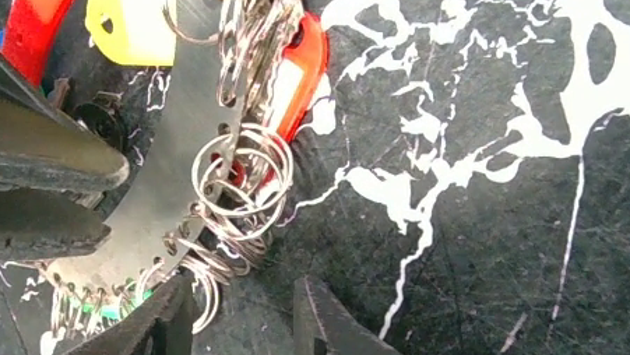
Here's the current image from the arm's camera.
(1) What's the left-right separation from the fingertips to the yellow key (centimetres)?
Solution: Left 2.8 cm
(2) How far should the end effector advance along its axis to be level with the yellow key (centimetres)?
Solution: 5.6 cm
